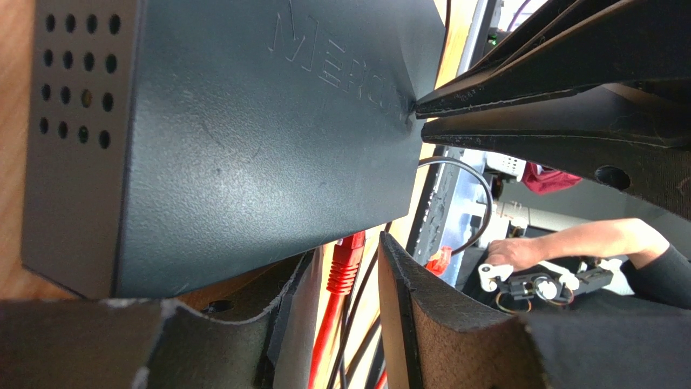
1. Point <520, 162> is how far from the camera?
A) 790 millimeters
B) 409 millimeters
A)
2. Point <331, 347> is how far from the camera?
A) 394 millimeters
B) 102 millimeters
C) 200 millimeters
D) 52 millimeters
C)
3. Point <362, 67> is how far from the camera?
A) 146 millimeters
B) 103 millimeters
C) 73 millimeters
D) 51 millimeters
B)
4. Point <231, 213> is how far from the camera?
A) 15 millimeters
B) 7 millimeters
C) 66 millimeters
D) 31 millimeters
C)
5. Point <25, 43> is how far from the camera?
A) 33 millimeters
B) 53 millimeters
B)
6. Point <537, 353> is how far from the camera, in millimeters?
30 millimeters
